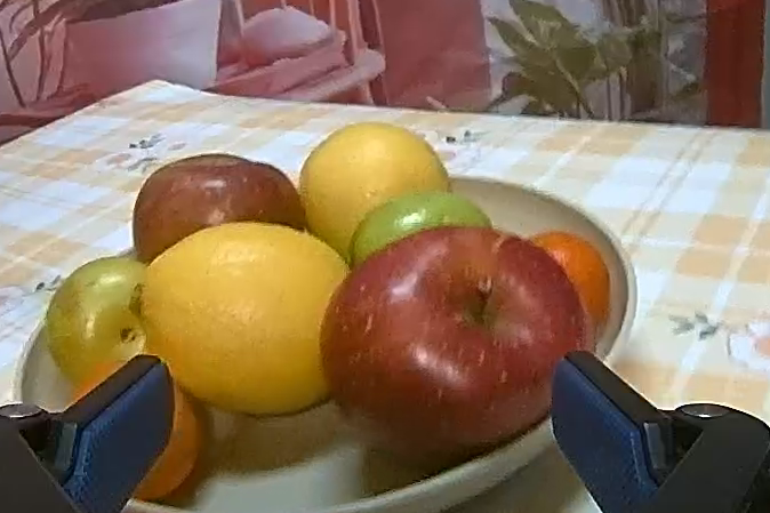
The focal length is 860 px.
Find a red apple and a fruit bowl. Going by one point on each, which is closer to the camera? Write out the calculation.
Red apple: at (443, 341), depth ≈ 18.9 cm
Fruit bowl: at (278, 480), depth ≈ 22.3 cm
Compare the depths: 18.9 < 22.3
Closer to the camera: red apple
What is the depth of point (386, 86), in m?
0.848
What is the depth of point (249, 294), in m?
0.228
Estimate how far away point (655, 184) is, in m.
0.368
